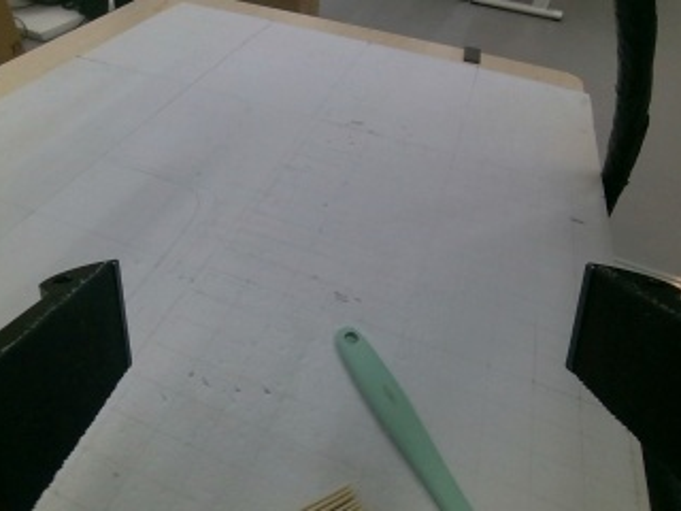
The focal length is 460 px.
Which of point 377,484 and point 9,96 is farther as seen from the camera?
point 9,96

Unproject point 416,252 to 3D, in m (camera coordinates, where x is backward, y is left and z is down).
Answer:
(-0.313, -0.049, -0.002)

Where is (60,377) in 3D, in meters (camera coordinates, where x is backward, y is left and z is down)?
(-0.068, 0.044, 0.019)

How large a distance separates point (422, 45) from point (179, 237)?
43.7cm

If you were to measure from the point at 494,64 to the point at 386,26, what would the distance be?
1939mm

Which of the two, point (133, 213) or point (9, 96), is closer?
point (133, 213)

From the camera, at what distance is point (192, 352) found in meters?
0.238

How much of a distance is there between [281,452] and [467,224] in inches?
8.18

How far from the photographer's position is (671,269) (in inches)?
50.92

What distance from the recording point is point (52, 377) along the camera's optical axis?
6.6 centimetres

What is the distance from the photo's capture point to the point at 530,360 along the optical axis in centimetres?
26.5

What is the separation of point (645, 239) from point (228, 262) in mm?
1429

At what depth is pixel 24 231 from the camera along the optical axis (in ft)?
0.915

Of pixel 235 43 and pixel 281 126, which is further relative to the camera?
pixel 235 43

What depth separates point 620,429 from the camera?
0.798ft

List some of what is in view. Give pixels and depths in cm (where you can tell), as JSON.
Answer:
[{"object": "mint-green plastic spatula handle", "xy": [394, 411], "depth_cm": 22.6}, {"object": "white gridded paper sheet", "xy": [277, 179], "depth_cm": 34.8}, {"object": "black cable", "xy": [630, 96]}]

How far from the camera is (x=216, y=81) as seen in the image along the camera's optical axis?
1.446 ft

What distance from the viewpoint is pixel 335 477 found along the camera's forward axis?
206 millimetres
